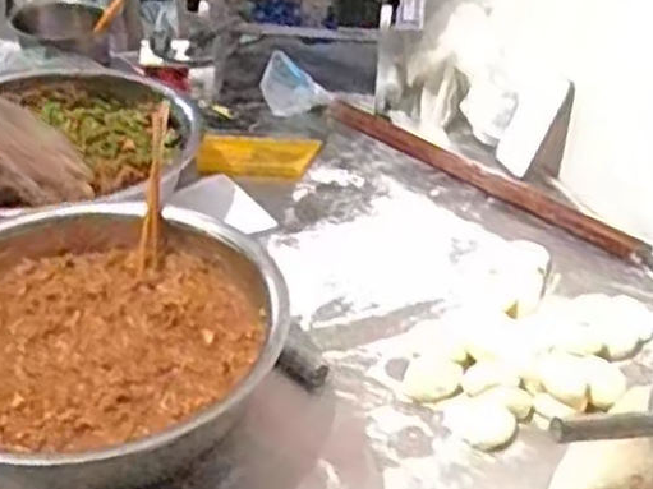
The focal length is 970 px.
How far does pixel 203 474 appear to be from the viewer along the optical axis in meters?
0.963

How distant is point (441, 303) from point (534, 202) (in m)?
0.269

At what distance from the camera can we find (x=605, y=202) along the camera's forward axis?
1.353 m

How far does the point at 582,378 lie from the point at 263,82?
0.740 m

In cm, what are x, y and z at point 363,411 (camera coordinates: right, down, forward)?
(4.0, 18.0, 104.0)

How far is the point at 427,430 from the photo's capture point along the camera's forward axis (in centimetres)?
100.8

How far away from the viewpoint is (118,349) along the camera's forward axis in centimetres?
99.6

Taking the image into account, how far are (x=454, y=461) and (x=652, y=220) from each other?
526 millimetres

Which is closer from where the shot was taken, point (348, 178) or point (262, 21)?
point (348, 178)

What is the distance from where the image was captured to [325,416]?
1.057 meters

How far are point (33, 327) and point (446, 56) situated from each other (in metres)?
0.799

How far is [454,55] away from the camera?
1.517m

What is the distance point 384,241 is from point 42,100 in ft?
1.682

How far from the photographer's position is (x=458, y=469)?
0.962m

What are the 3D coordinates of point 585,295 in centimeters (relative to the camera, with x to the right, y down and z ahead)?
(32.3, 6.4, 118.6)

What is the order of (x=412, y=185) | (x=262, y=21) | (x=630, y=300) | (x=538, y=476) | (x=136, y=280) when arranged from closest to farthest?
(x=538, y=476)
(x=136, y=280)
(x=630, y=300)
(x=412, y=185)
(x=262, y=21)

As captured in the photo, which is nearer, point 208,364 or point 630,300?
point 208,364

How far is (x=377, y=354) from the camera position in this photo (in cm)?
110.8

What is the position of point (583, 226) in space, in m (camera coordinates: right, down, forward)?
(0.355, -0.025, 1.317)

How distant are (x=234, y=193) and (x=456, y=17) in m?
0.484

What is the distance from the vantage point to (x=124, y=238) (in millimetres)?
1116

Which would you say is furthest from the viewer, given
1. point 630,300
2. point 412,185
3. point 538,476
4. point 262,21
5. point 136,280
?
point 262,21

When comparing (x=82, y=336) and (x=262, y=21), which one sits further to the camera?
(x=262, y=21)
